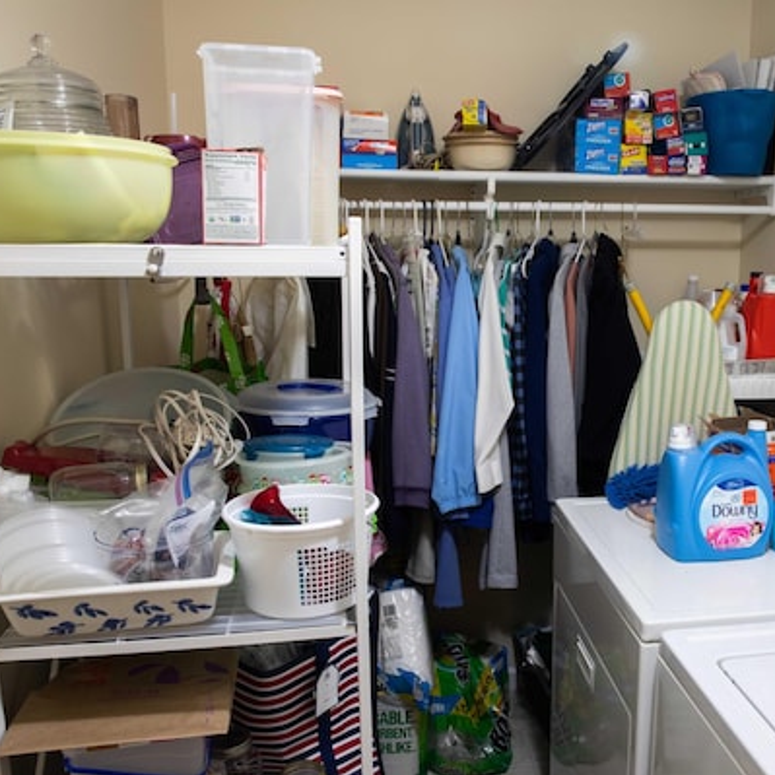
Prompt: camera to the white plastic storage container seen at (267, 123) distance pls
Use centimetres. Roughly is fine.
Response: Approximately 194 centimetres.

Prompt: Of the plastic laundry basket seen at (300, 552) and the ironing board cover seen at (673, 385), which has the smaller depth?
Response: The plastic laundry basket.

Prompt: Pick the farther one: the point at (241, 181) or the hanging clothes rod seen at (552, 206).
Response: The hanging clothes rod seen at (552, 206).

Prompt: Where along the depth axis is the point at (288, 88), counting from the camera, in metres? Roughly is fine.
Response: Approximately 1.93 metres.

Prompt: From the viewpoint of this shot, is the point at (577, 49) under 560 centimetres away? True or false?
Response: True.

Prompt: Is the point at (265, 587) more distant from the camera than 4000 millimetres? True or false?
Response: False.

